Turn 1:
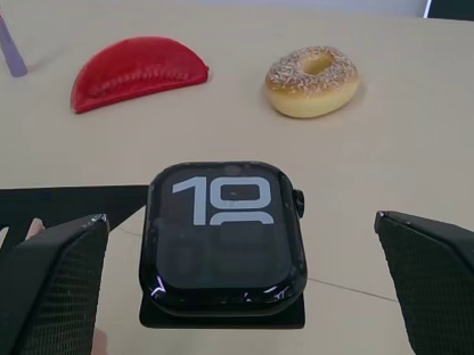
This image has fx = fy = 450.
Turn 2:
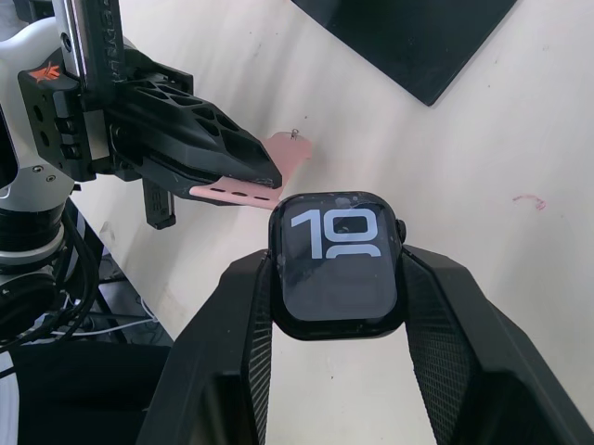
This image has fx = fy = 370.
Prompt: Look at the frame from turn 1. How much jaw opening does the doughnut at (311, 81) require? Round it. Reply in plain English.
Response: A grasp on the doughnut at (311, 81) requires a jaw opening of about 8cm.

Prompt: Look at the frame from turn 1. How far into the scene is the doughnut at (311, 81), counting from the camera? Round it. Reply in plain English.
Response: Looking through the camera, the doughnut at (311, 81) is about 40cm away.

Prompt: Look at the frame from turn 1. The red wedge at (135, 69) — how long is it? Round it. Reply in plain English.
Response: At its longest, the red wedge at (135, 69) measures roughly 13cm.

